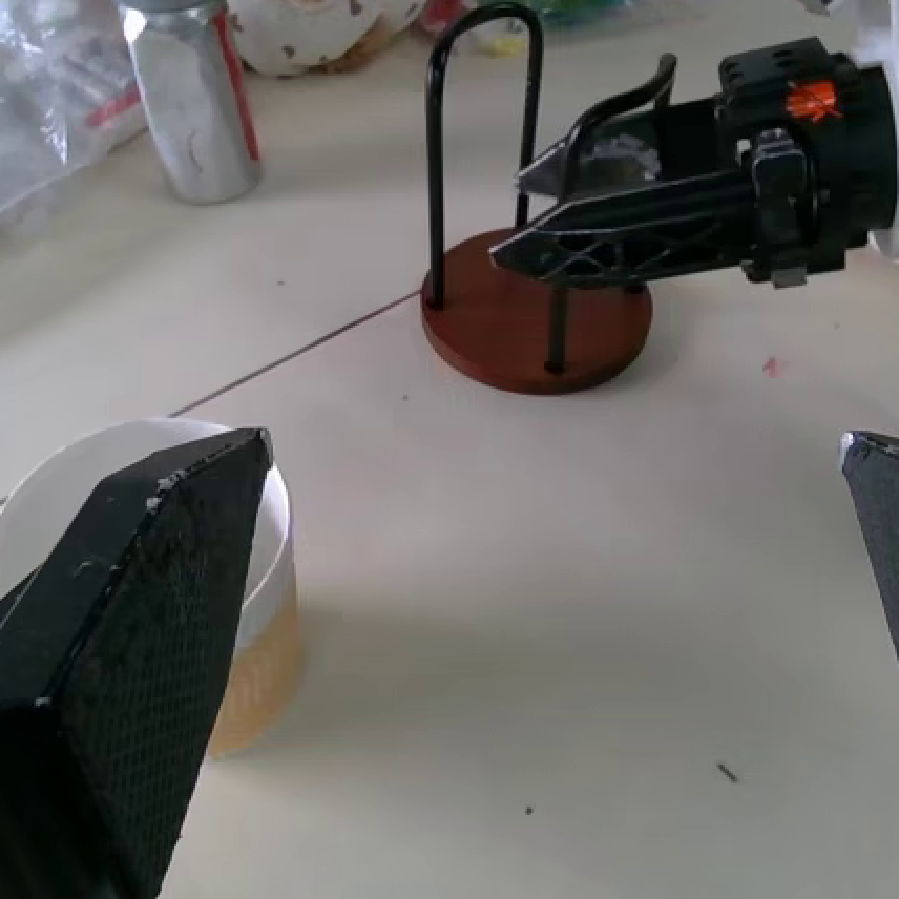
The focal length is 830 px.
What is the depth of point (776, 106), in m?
0.227
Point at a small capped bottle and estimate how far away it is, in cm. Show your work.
Position in the image: (185, 76)
Edge pixels: (138, 87), (238, 63)
Size in pixels = √((238 − 138)² + (87 − 63)²) = 103 px
Actual size ≈ 4.7 cm
Depth = focal length × actual size / size in pixels = 830 × 4.7 / 103 = 37.9 cm
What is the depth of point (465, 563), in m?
0.292
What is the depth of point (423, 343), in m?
0.365
